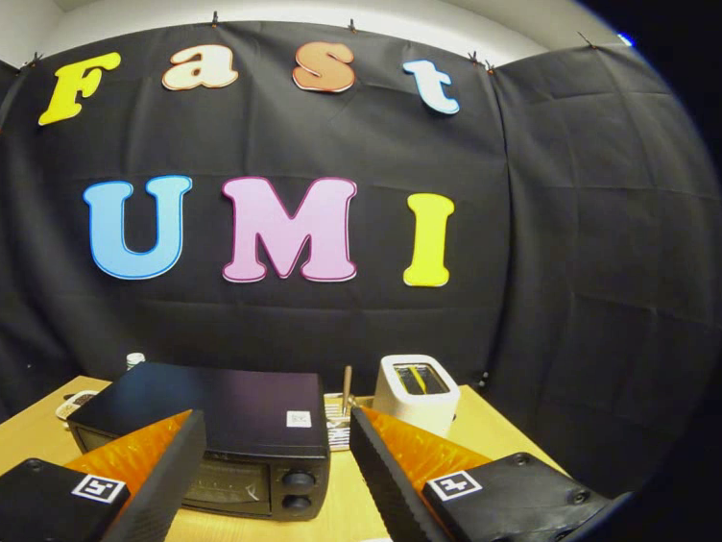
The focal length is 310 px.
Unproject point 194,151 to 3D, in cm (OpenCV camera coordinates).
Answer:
(-44.6, -39.9, 73.8)

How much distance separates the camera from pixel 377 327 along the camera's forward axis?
0.926 m

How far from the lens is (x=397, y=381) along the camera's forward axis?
54.5 cm

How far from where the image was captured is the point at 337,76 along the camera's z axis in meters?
0.871

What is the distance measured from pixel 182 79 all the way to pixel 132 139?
0.294m

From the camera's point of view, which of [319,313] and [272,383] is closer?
[272,383]

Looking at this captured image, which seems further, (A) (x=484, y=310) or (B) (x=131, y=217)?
(A) (x=484, y=310)

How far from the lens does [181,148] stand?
725 millimetres

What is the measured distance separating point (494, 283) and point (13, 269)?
5.362ft

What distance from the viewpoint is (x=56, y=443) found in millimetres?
284

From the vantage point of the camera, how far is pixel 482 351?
3.517 feet

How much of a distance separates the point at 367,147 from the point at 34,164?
111.9cm

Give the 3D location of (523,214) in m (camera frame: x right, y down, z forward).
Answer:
(0.615, -0.234, 1.040)

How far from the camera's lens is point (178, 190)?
0.728 metres

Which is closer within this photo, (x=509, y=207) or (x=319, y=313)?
(x=319, y=313)

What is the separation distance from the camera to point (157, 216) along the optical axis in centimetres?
71.4

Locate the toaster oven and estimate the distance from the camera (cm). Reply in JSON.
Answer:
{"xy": [226, 447], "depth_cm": 25.7}

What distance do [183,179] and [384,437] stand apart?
87.2cm
